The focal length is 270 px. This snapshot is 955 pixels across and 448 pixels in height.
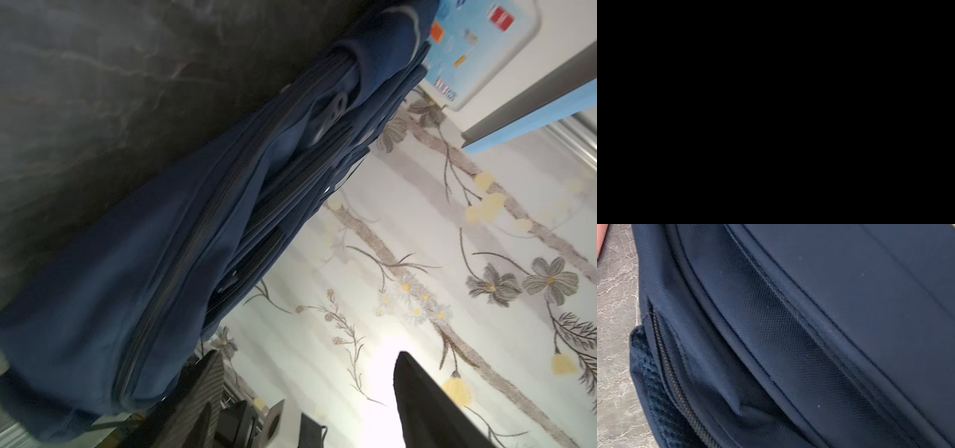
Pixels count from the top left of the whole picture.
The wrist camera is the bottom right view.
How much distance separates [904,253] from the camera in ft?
0.316

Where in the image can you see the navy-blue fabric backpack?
[875, 346]

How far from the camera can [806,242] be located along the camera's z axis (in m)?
0.100

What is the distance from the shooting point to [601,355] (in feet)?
0.726

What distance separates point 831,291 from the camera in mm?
99

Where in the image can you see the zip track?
(676, 392)

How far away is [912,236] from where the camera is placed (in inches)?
3.81

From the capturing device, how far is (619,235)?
226mm

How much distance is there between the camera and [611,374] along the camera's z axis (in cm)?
21.7
